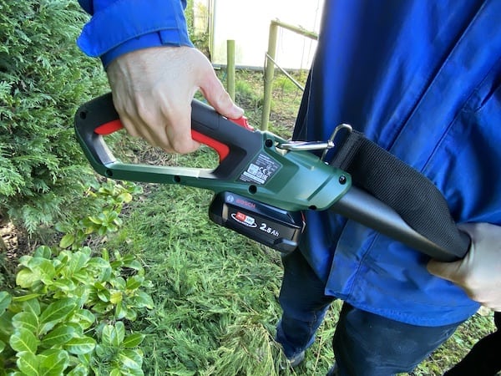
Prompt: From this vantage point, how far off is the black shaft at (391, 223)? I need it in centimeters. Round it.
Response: approx. 55 centimeters

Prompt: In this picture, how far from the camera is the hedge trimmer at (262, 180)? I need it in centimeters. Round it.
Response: approx. 55 centimeters

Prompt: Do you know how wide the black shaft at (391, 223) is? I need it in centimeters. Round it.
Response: approx. 3 centimeters

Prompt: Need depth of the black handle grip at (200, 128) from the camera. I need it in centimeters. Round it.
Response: approx. 52 centimeters

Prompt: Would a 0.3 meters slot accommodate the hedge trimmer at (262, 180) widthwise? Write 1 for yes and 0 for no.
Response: 1

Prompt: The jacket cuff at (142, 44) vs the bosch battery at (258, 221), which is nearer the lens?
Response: the jacket cuff

